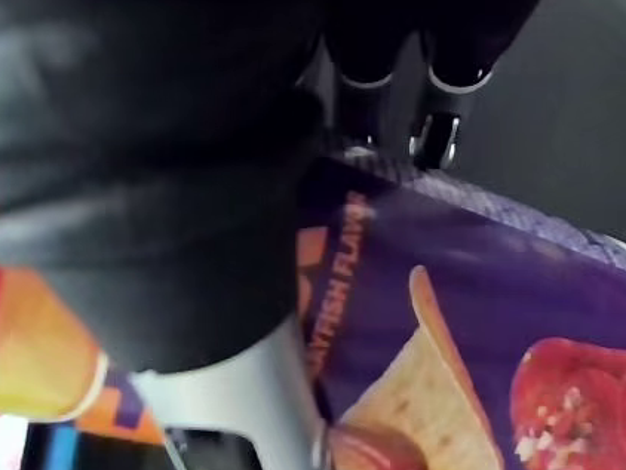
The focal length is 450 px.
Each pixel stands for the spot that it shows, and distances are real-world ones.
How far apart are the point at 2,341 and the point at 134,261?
38 millimetres

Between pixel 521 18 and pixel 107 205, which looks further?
pixel 521 18

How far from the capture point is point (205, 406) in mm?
66

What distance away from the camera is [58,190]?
51 mm

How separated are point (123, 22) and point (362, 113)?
0.333 ft

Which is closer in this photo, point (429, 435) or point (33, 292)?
point (33, 292)

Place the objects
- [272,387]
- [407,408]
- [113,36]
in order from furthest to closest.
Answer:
1. [407,408]
2. [272,387]
3. [113,36]

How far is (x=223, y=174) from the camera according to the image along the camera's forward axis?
0.181 ft

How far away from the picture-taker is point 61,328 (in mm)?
75

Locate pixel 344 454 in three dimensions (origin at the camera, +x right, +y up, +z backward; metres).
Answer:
(0.007, -0.047, -0.096)

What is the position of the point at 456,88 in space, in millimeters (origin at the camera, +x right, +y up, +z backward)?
(36, 37, -118)

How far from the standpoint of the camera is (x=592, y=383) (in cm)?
10.8

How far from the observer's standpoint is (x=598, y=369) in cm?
10.9

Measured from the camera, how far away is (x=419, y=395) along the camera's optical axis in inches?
3.85

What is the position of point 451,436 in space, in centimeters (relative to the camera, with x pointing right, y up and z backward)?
(3.0, -4.5, -10.0)

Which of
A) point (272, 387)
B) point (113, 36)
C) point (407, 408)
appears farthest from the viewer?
point (407, 408)

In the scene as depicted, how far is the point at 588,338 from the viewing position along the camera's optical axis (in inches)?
4.25

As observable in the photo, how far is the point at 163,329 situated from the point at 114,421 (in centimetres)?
3.3

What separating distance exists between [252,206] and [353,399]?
0.182 ft

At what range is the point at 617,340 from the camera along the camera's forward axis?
4.38 inches

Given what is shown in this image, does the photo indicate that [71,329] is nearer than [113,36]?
No

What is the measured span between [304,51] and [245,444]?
0.06 m

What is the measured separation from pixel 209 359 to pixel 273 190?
27 mm
